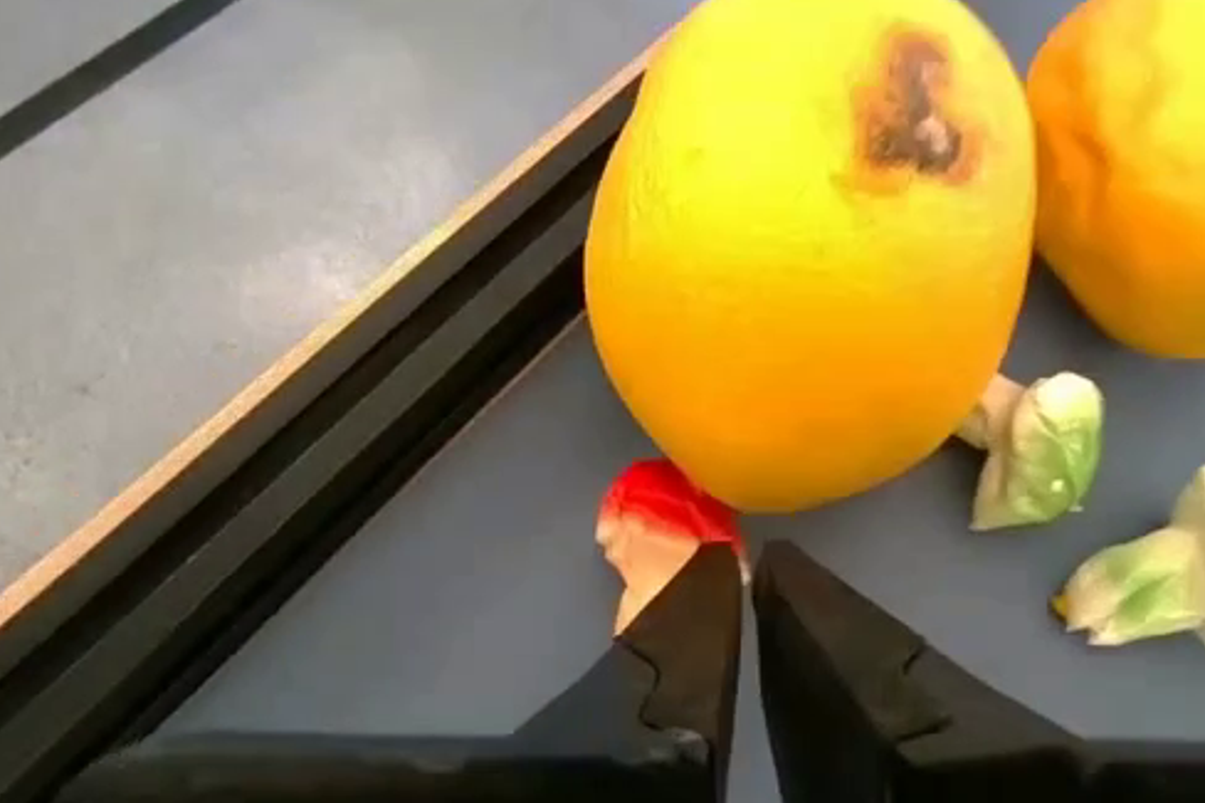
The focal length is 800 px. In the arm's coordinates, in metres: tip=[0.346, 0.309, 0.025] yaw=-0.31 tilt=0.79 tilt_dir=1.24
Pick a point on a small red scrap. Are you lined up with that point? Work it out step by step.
Small red scrap: pixel (660, 507)
Spot straight below the gripper: (735, 624)
Error right in the picture: about -0.013 m
Error up in the picture: about 0.015 m
Picture right, in the arm's axes = (cos(yaw), sin(yaw)) = (cos(-0.31), sin(-0.31)) = (0.952, -0.305)
Picture up, in the arm's axes = (-sin(yaw), cos(yaw)) = (0.305, 0.952)
Move = error right * picture right + error up * picture up = -0.013 * (0.952, -0.305) + 0.015 * (0.305, 0.952) = (-0.008, 0.018) m
New position = tip + move = (0.346, 0.309) + (-0.008, 0.018) = (0.338, 0.327) m
Length of the move = sqrt((-0.008)^2 + 0.018^2) = 0.01970 m
Lined up (within 0.02 m)? 0.01970 < 0.02, so yes
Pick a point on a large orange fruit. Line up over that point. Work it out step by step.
Large orange fruit: pixel (808, 231)
Spot straight below the gripper: (735, 624)
Error right in the picture: about 0.005 m
Error up in the picture: about 0.033 m
Picture right, in the arm's axes = (cos(yaw), sin(yaw)) = (cos(-0.31), sin(-0.31)) = (0.952, -0.305)
Picture up, in the arm's axes = (-sin(yaw), cos(yaw)) = (0.305, 0.952)
Move = error right * picture right + error up * picture up = 0.005 * (0.952, -0.305) + 0.033 * (0.305, 0.952) = (0.015, 0.030) m
New position = tip + move = (0.346, 0.309) + (0.015, 0.030) = (0.361, 0.339) m
Length of the move = sqrt(0.015^2 + 0.030^2) = 0.034 m
Already lined up (within 0.02 m)? 0.034 >= 0.02, so no
